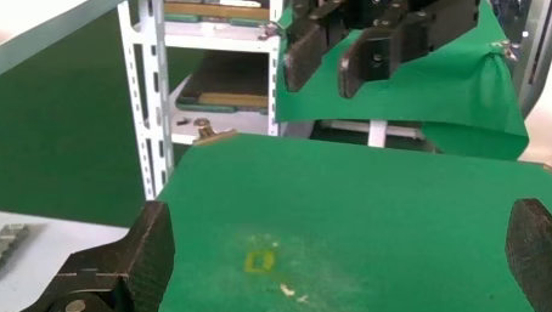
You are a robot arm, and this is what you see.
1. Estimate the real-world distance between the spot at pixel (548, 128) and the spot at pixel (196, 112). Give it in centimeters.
133.9 centimeters
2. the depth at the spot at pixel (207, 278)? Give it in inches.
22.7 inches
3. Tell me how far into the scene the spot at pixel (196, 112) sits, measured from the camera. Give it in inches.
79.4 inches
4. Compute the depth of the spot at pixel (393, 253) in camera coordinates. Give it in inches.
24.7 inches
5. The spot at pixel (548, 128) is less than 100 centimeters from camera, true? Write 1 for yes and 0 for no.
0
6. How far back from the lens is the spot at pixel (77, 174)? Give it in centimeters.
224.9 centimeters
